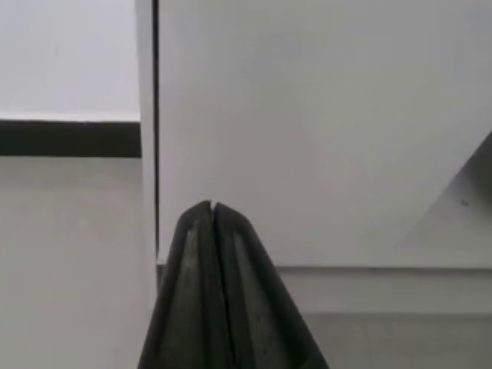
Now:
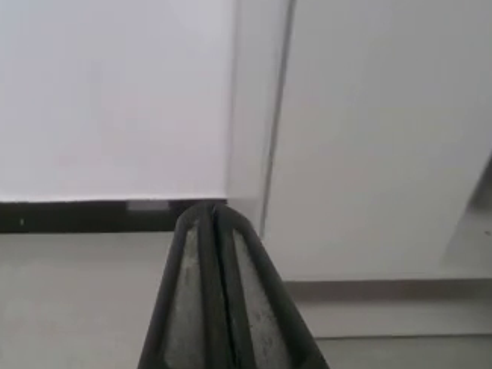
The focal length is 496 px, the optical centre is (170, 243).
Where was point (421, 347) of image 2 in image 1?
[362, 330]
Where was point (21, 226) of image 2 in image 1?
out of view
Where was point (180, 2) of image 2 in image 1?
out of view
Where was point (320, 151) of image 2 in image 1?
[229, 124]
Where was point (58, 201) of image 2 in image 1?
out of view
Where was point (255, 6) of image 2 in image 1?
out of view
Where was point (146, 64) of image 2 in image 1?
out of view
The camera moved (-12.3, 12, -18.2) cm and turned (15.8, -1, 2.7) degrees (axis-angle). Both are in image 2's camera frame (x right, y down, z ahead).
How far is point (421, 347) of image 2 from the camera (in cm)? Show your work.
Same point in image 1: (362, 330)
Lens distortion: small
With the camera's turn undone = (362, 330) rotated by (-15.8, 1, -2.7) degrees = (398, 473)
Shift in y = 473 - 347 = 126 px
Pixels from centre = 473 - 243 = 230 px
Depth = (focal length * move down - pixels from centre * move ahead) / shift = (496 * 12 - 230 * (-18.2)) / 126 = (5952 - (-4186)) / 126 = 10138 / 126 = 80.5 cm
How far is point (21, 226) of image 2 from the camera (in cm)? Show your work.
Same point in image 1: out of view, so can't triangulate
Depth by eye ≈ 97.7 cm
